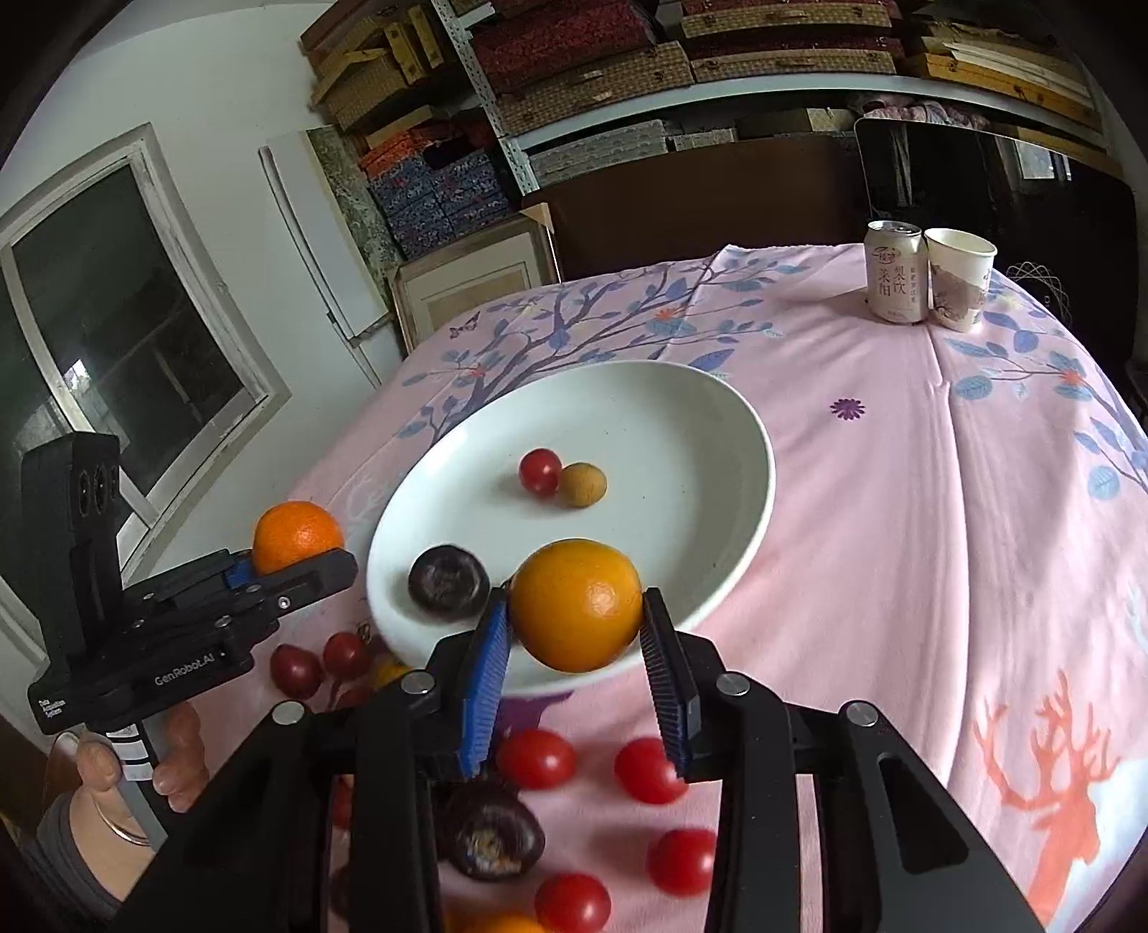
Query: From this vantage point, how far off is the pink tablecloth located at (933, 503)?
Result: 188 millimeters.
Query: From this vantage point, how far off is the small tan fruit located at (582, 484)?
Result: 264 millimeters.
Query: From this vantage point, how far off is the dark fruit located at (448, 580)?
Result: 233 millimeters.
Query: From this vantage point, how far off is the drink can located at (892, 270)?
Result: 282 millimeters.
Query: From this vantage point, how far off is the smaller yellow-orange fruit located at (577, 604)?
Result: 114 millimeters.
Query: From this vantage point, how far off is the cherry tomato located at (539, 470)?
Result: 281 millimeters.
